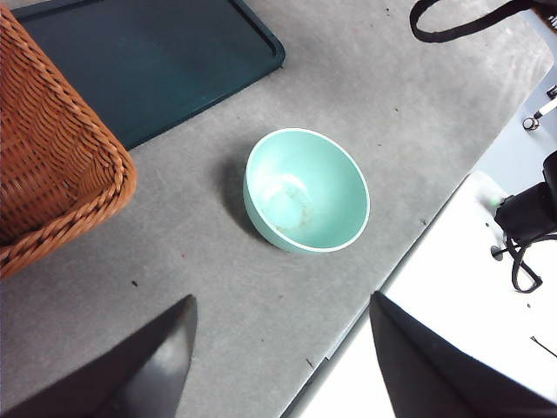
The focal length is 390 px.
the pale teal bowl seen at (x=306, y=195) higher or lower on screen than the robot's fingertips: Higher
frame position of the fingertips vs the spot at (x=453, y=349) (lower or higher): Higher
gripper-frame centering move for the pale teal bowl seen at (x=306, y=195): Right: 0.021 m, down: 0.056 m
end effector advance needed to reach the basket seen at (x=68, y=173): 0.189 m
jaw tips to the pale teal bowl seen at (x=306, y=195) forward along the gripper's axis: 0.276 m
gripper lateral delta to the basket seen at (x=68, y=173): Left: 0.167 m
